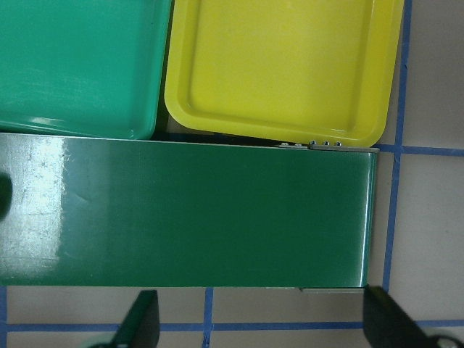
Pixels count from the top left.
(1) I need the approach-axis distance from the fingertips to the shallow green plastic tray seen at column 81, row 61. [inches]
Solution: 9.6in
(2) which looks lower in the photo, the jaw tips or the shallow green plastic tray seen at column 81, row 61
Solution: the jaw tips
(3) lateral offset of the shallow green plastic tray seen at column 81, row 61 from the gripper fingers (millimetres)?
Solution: left: 187mm
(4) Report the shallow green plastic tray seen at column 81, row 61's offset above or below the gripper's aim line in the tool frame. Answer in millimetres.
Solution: up: 161mm
